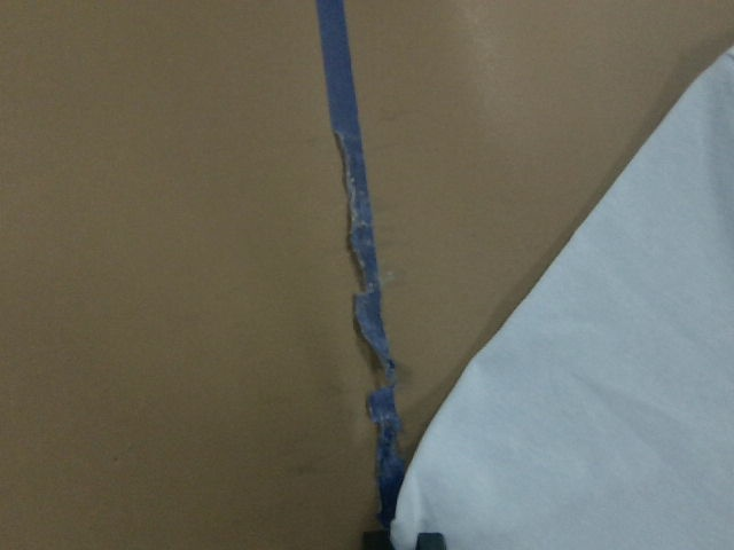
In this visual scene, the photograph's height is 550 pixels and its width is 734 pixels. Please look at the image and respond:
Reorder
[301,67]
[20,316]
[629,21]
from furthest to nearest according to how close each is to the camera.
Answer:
[629,21]
[301,67]
[20,316]

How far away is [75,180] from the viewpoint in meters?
0.172

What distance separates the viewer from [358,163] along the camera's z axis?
0.186 meters

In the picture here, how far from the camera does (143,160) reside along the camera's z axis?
0.176 m

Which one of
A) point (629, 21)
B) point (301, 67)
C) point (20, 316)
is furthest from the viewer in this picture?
point (629, 21)

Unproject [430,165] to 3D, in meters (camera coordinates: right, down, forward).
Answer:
(0.022, -0.040, 0.189)

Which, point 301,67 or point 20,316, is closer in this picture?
point 20,316

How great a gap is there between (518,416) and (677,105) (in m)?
0.136

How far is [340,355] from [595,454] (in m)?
0.091

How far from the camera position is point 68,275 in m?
0.166

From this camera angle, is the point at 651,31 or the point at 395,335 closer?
the point at 395,335

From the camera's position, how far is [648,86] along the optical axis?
20.8cm

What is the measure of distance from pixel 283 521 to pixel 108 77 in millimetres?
156

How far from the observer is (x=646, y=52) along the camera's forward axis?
21.1cm

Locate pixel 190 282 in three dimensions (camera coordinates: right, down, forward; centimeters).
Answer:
(-5.6, 0.1, 17.0)

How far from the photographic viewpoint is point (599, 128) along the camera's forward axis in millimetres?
202

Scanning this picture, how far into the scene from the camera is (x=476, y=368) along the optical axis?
0.176 metres

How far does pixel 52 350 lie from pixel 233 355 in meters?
0.054

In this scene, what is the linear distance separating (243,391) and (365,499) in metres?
0.050

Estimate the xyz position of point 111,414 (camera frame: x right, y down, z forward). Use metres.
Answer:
(-0.077, 0.041, 0.160)

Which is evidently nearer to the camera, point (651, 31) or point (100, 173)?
point (100, 173)

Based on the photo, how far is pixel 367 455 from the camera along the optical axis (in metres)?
0.167

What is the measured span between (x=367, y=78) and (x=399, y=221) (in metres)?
0.055
